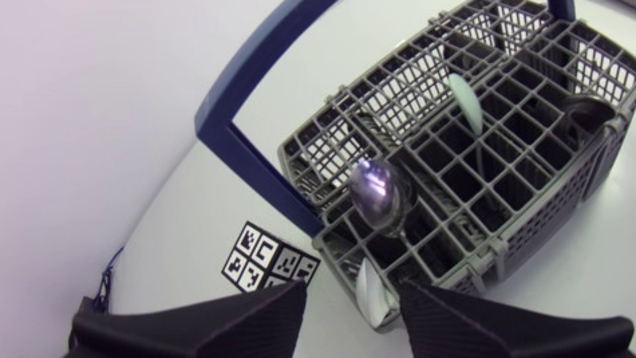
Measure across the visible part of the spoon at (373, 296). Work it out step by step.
Physical size ≈ 2.3 cm
Edges: (358, 276), (387, 316)
Size in pixels = √((387 − 358)² + (316 − 276)²) = 49 px
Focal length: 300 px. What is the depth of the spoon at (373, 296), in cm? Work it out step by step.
Distance from the camera = focal length × physical size ÷ size in pixels = 300 × 2.3 ÷ 49 = 14.1 cm
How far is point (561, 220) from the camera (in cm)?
18.5
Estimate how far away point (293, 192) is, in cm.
14.5
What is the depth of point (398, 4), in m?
0.430
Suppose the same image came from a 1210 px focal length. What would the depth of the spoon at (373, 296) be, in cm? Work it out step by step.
Distance from the camera = focal length × physical size ÷ size in pixels = 1210 × 2.3 ÷ 49 = 56.8 cm
